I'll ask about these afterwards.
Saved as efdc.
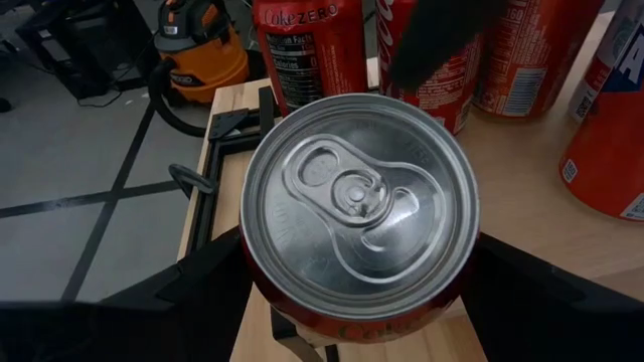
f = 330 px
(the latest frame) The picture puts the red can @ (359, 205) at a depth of 0.08m.
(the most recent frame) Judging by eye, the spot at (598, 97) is 0.17m from the camera.
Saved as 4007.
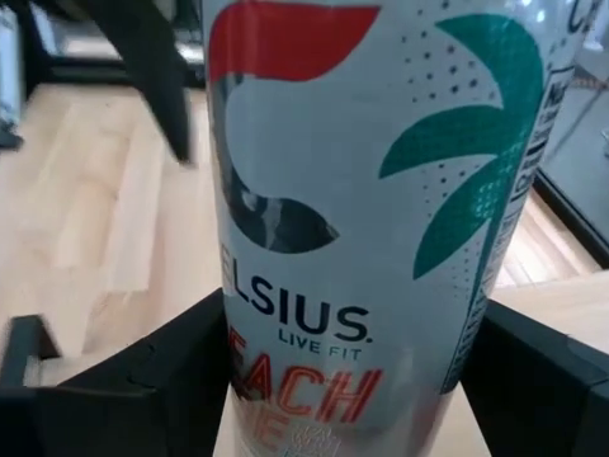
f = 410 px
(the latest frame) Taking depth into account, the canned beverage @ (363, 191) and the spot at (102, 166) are 0.53m apart.
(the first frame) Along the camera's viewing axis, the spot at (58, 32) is 2.08m out.
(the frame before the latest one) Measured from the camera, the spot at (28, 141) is 2.16m away.
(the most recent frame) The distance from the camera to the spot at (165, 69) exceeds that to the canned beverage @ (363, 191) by 0.12m.
